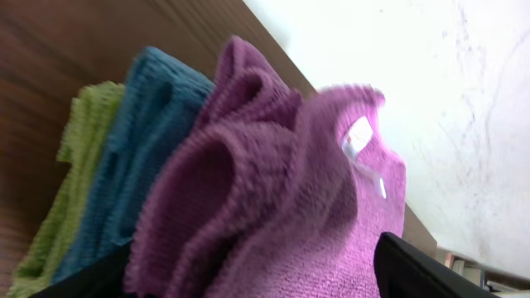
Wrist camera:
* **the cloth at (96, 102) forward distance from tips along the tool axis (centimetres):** 4.3
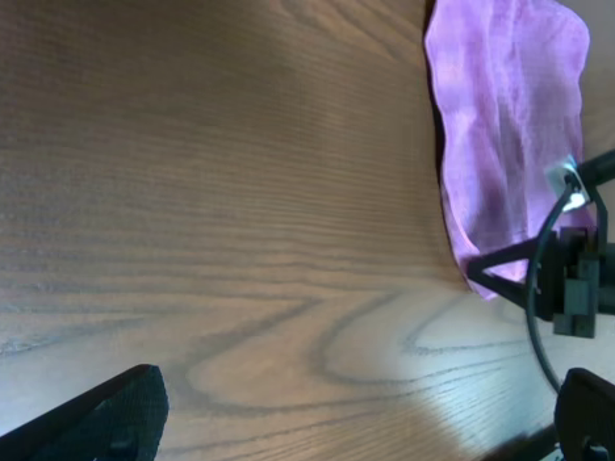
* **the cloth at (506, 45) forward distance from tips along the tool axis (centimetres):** 38.3
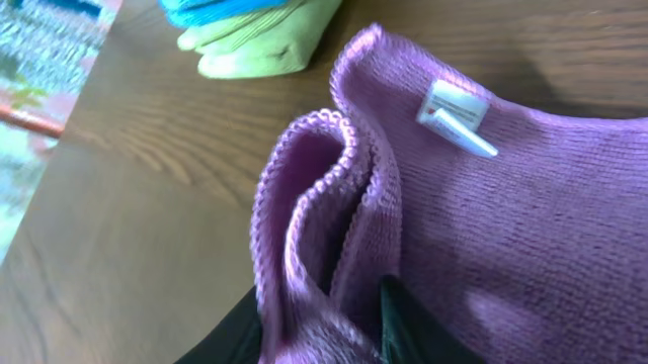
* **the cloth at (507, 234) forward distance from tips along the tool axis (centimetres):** 3.0
